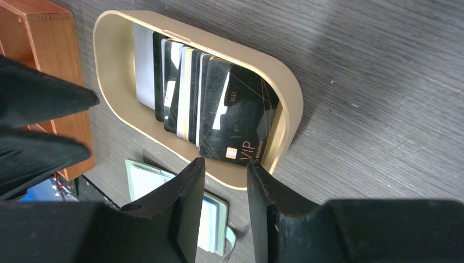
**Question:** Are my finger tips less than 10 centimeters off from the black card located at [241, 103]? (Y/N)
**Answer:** Y

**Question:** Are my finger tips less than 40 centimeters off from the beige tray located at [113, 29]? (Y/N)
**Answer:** Y

